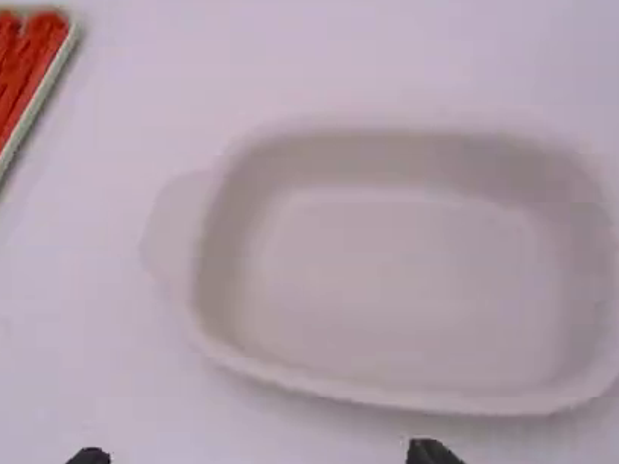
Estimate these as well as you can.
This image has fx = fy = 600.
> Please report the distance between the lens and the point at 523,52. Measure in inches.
15.0
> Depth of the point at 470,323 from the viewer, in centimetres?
28.8
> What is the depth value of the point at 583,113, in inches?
13.8
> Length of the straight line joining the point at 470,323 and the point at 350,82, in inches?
6.9
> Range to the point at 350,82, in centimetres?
38.6
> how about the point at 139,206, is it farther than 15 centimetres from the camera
Yes.
